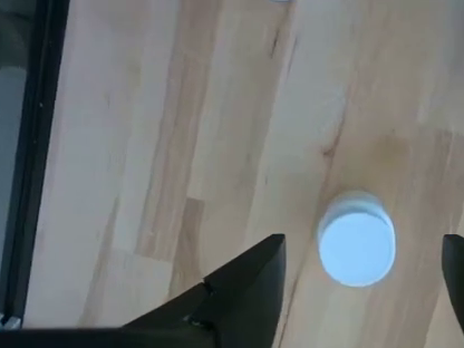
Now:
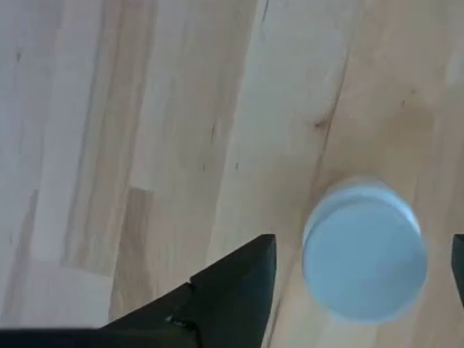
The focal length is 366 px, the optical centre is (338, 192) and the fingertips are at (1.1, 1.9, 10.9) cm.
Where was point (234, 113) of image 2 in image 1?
[264, 143]
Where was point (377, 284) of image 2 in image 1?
[367, 263]
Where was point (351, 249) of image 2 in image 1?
[351, 240]
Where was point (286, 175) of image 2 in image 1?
[302, 189]
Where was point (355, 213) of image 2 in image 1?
[351, 219]
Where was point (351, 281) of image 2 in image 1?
[351, 260]
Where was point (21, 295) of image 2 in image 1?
[104, 277]
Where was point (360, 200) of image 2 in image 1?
[355, 210]
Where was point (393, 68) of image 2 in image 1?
[379, 112]
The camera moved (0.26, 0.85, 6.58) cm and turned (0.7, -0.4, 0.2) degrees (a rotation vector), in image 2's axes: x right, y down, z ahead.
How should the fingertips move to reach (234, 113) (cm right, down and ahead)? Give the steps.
In image 1: (264, 143)
Lens distortion: small
Without the rotation = (264, 143) rotated by (-0.7, 0.4, -0.2) degrees = (267, 148)
Shift in y = 148 − 113 = 35 px
Pixels from centre = 148 − 192 = -44 px
Depth = (focal length × move down − pixels from centre × move ahead) ÷ shift = (366 × 0.85 − (-44) × 6.58) ÷ 35 = (311.1 − (-289.52)) ÷ 35 = 600.62 ÷ 35 = 17.2 cm
Right of the camera = (x − centre x) × depth ÷ focal length = (234 − 338) × 17.2 ÷ 366 = -4.9 cm
Down from the camera = (y − centre y) × depth ÷ focal length = (113 − 192) × 17.2 ÷ 366 = -3.7 cm
From the fingertips = (right, down, depth) − fingertips = (-4.9, -3.7, 17.2) − (1.1, 1.9, 10.9) = (-6.0, -5.6, 6.3) cm
Between the fingers? no
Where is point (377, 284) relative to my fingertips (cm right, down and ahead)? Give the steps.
In image 1: (367, 263)
Lens distortion: small, but the parallax is too slight for a reliable depth
Estimated depth ≈ 10.4 cm
Right of the camera = (x − centre x) × depth ÷ focal length = (377 − 338) × 10.4 ÷ 366 = 1.1 cm
Down from the camera = (y − centre y) × depth ÷ focal length = (284 − 192) × 10.4 ÷ 366 = 2.6 cm
From the fingertips = (right, down, depth) − fingertips = (1.1, 2.6, 10.4) − (1.1, 1.9, 10.9) = (0.0, 0.7, -0.5) cm
Between the fingers? yes
